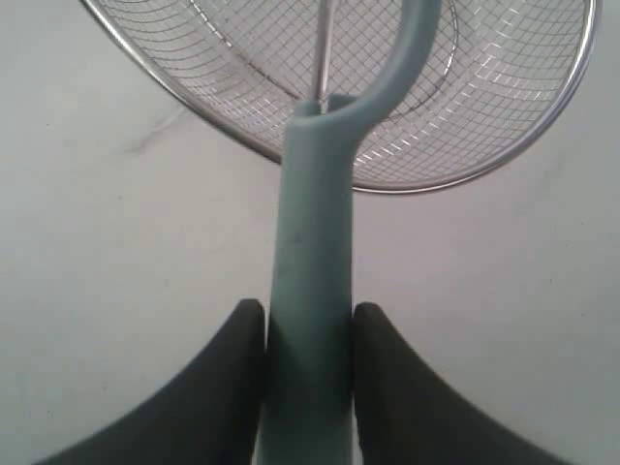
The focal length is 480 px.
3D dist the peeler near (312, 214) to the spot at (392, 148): 159 mm
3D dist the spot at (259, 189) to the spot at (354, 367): 194 mm
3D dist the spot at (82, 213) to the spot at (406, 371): 235 mm
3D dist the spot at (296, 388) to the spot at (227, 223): 197 mm
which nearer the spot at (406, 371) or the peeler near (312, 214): the spot at (406, 371)
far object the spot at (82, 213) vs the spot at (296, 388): the spot at (82, 213)
